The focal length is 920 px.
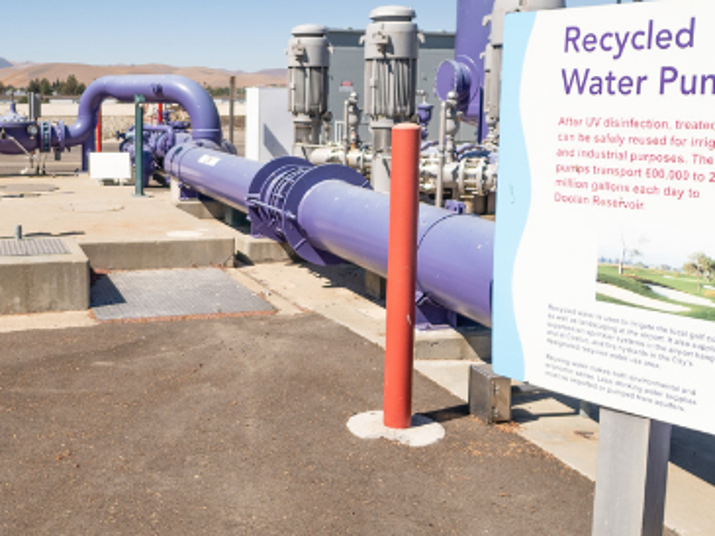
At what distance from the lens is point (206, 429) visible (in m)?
5.54

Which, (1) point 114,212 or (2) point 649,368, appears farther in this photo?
(1) point 114,212

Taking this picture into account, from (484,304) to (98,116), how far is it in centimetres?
1710

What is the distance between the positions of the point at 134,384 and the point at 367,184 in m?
4.03

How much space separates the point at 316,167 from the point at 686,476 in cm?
556

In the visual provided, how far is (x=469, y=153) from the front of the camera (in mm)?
12705

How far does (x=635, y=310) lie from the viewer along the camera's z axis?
300 centimetres

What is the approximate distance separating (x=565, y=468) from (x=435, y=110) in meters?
19.6

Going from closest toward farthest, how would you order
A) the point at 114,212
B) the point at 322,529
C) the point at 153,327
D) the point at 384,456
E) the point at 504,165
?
the point at 504,165
the point at 322,529
the point at 384,456
the point at 153,327
the point at 114,212

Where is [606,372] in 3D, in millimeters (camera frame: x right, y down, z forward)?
(811, 344, 3098)

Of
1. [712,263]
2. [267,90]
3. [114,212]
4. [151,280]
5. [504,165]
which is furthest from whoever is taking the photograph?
[267,90]

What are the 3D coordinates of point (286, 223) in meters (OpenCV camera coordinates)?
(-0.74, -0.46, 9.60)

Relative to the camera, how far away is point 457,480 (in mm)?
4954

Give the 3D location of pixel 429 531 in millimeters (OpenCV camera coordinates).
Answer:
(336, 1232, 4345)

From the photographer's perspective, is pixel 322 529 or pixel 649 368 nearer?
pixel 649 368

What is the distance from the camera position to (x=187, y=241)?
10.7 metres

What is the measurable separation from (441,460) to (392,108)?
8.22m

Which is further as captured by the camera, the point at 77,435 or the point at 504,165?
the point at 77,435

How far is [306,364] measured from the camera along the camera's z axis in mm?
6951

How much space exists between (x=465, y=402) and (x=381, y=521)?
2006 millimetres

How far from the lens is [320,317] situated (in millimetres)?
8456

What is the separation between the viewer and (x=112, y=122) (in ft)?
144

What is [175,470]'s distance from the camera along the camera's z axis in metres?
4.91
